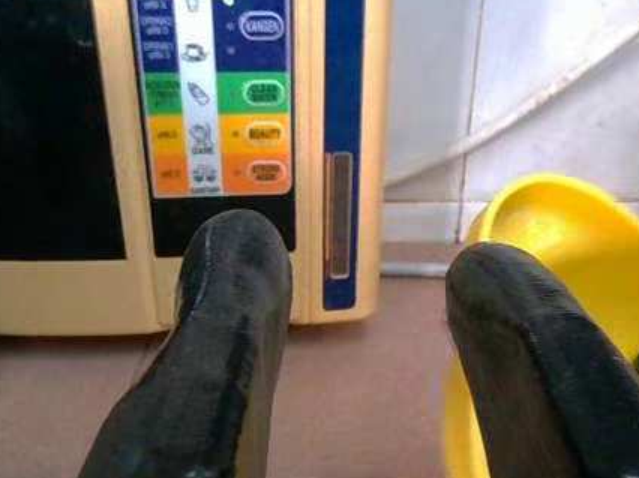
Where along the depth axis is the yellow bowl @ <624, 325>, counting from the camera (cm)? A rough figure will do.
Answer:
18 cm
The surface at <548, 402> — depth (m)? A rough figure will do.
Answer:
0.06 m
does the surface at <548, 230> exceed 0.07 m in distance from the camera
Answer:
Yes
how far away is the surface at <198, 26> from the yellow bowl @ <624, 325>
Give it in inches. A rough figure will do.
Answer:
8 in
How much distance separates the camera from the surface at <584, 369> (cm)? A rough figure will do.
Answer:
6 cm
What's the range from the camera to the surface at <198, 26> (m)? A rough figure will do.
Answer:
0.27 m
